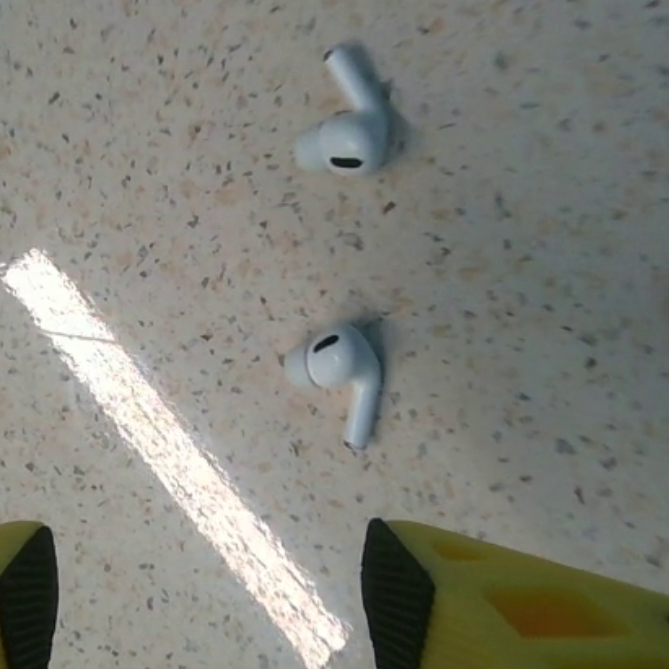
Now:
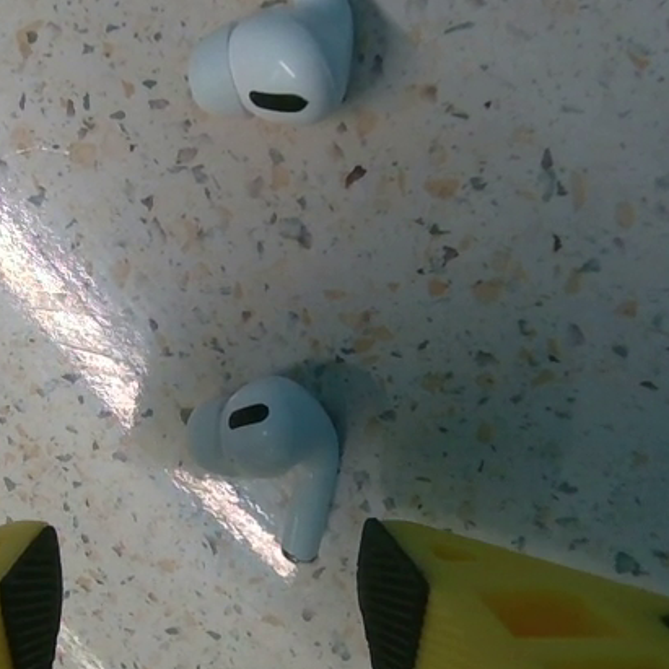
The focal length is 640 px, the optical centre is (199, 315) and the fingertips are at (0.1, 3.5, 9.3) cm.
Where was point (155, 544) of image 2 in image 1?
[256, 452]
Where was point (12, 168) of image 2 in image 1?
[178, 205]
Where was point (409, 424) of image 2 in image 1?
[424, 358]
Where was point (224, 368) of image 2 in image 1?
[307, 327]
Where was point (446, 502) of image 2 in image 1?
[449, 410]
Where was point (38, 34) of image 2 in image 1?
[201, 128]
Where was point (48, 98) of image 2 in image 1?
[204, 164]
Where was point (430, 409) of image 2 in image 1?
[437, 348]
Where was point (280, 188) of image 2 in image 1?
[345, 215]
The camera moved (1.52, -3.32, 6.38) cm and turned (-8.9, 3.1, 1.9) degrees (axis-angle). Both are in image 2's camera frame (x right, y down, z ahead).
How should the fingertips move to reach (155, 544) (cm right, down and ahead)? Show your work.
Match in image 1: (256, 452)
Lens distortion: small
With the camera's turn undone = (256, 452) rotated by (8.9, -3.1, -1.9) degrees = (223, 349)
Disparity in y = 349 − 544 = -195 px
Pixels from centre = 349 − 315 = 34 px
Depth = (focal length × move down − pixels from centre × move ahead) / disparity = (640 × (-3.32) − 34 × 6.38) / (-195) = (-2124.8 − 216.92) / (-195) = -2341.72 / (-195) = 12.0 cm
Right of the camera = (x − centre x) × depth / focal length = (155 − 199) × 12.0 / 640 = -0.8 cm
Down from the camera = (y − centre y) × depth / focal length = (544 − 315) × 12.0 / 640 = 4.3 cm
From the fingertips = (right, down, depth) − fingertips = (-0.8, 4.3, 12.0) − (0.1, 3.5, 9.3) = (-0.9, 0.8, 2.7) cm
Between the fingers? no
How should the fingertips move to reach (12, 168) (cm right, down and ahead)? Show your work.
Match in image 1: (178, 205)
Lens distortion: small
With the camera's turn undone = (178, 205) rotated by (8.9, -3.1, -1.9) degrees = (136, 100)
Disparity in x = 136 − 12 = 124 px
Pixels from centre = 136 − 199 = -63 px
Depth = (focal length × move right − pixels from centre × move ahead) / disparity = (640 × 1.52 − (-63) × 6.38) / 124 = (972.8 − (-401.94)) / 124 = 1374.74 / 124 = 11.1 cm
Right of the camera = (x − centre x) × depth / focal length = (12 − 199) × 11.1 / 640 = -3.2 cm
Down from the camera = (y − centre y) × depth / focal length = (168 − 315) × 11.1 / 640 = -2.5 cm
From the fingertips = (right, down, depth) − fingertips = (-3.2, -2.5, 11.1) − (0.1, 3.5, 9.3) = (-3.3, -6.0, 1.8) cm
Between the fingers? no
